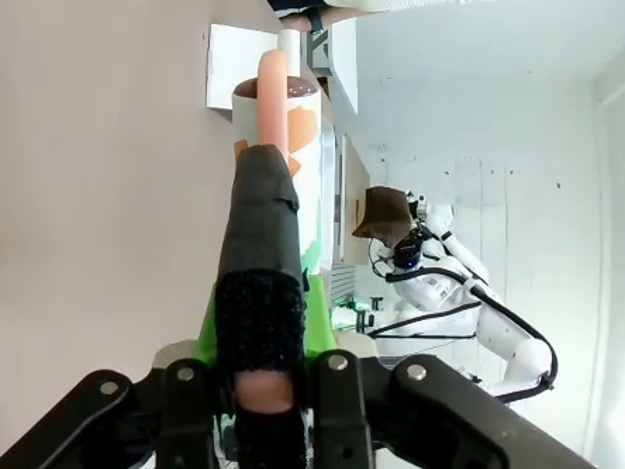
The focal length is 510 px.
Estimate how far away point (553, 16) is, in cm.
289.2
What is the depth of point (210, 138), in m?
0.581
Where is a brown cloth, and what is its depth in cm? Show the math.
Pixel: (387, 221)
Opposite edges: (379, 238), (395, 189)
Size in the image = sqrt((395 - 379)^2 + (238 - 189)^2) = 52 px
Physical size: about 13.2 cm
Depth = focal length * physical size / size in the image = 510 * 13.2 / 52 = 129.5 cm
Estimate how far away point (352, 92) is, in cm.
187.4
